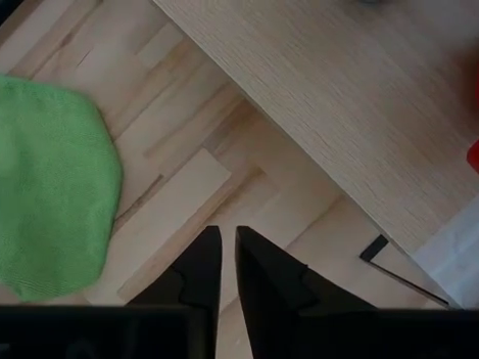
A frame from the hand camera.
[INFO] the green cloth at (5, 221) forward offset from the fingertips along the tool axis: 187 millimetres
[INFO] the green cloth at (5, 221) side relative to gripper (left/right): left
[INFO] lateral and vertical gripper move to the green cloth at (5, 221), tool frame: left: 197 millimetres, down: 82 millimetres
